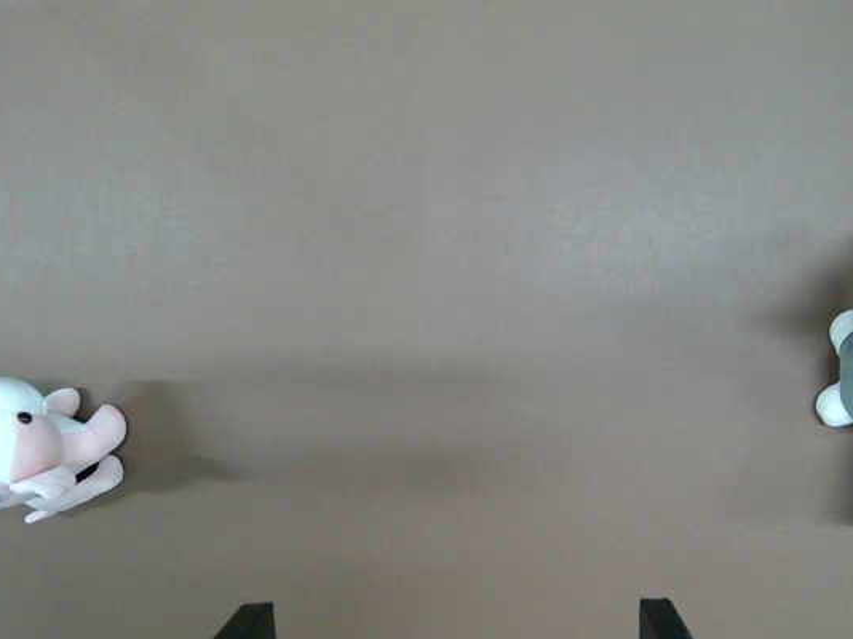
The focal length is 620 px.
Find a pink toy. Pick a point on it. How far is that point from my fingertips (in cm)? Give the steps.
Where the fingertips would meet: pixel (458, 611), depth: about 16.4 cm
Pink toy: pixel (39, 448), depth: about 53.6 cm
Ahead = object depth - fingertip depth = 53.6 - 16.4 = 37.2 cm
Right of the fingertips: about -39.2 cm
Down from the fingertips: about -0.5 cm
Total distance = sqrt(ahead^2 + right^2 + down^2) = sqrt(37.2^2 + (-39.2)^2 + (-0.5)^2) = 54.0 cm
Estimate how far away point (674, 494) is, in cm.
62.9
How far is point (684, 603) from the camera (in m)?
0.65
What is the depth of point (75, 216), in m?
0.62
